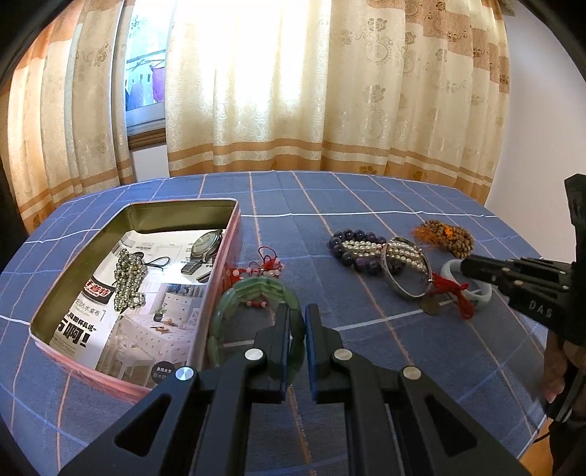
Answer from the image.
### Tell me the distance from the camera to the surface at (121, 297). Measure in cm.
15.3 centimeters

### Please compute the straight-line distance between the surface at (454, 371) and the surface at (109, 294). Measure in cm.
30.6 centimeters

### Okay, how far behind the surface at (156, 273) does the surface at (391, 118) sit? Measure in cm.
51.1 centimeters

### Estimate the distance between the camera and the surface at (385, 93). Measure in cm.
64.7 centimeters

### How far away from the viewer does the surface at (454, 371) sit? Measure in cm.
12.5 centimeters

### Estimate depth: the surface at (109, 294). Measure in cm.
15.7 centimeters

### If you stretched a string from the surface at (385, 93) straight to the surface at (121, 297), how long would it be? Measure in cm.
95.1 centimeters

